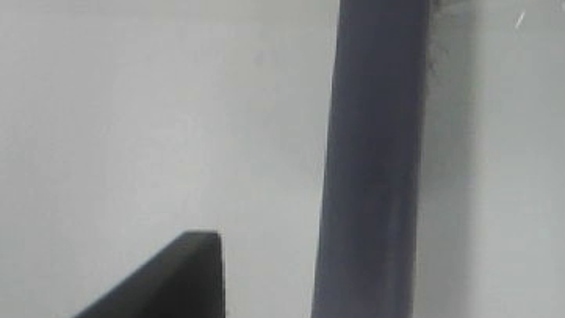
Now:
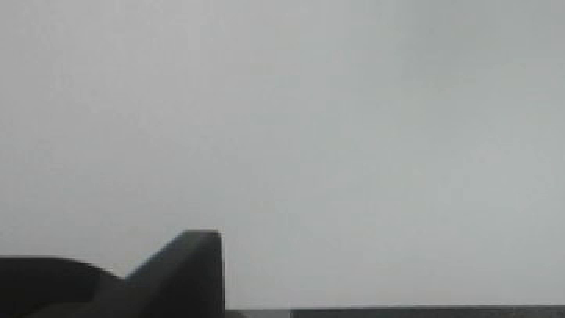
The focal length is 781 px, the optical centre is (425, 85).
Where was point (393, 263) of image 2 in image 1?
out of view
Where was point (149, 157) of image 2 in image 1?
out of view
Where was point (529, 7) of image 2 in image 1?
out of view
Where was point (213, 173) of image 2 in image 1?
out of view
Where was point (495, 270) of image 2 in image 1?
out of view
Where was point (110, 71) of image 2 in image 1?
out of view
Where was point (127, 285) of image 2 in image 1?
on the gripper
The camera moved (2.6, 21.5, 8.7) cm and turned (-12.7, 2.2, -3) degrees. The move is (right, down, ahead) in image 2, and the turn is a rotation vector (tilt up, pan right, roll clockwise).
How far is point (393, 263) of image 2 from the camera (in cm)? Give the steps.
In image 1: out of view, so can't triangulate
Depth by eye ≈ 31.7 cm
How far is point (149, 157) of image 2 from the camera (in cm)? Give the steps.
In image 1: out of view, so can't triangulate
Depth by eye ≈ 29.6 cm
